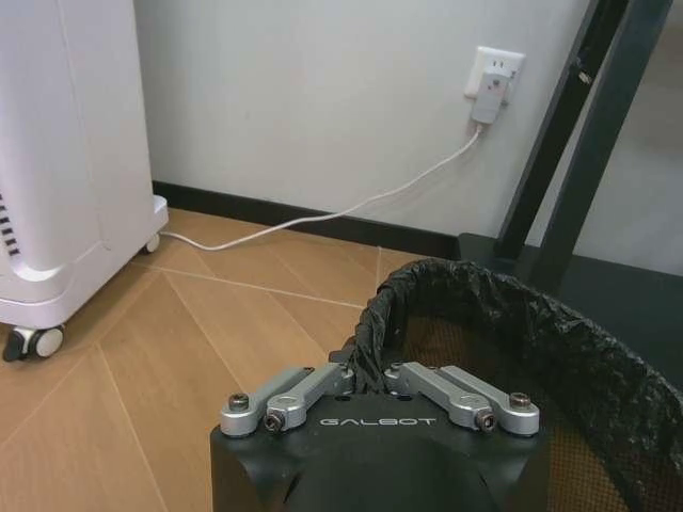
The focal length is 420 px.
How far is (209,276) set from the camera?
785mm

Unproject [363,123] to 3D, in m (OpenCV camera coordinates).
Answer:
(0.043, -0.275, 0.829)

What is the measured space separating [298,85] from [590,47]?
49.1 cm

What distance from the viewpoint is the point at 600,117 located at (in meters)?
0.524

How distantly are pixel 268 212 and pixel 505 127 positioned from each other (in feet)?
1.716

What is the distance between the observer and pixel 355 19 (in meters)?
0.736

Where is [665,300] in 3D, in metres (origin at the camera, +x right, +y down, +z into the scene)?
(0.608, 0.072, 0.780)

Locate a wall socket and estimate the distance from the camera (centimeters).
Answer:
[498,62], 73.5 centimeters

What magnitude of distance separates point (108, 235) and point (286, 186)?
0.396 meters

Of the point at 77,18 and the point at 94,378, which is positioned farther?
the point at 94,378

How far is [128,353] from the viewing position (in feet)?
1.982

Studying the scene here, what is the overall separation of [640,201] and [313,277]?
26.71 inches

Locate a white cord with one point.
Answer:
(352, 206)

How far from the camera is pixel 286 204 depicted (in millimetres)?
945

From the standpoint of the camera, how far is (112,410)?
52.6 cm

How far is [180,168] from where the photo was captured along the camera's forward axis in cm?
93.2

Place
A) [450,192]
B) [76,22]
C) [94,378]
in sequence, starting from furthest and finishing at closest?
[450,192]
[94,378]
[76,22]

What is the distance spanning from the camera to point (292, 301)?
760 millimetres

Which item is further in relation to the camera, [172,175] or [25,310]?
[172,175]
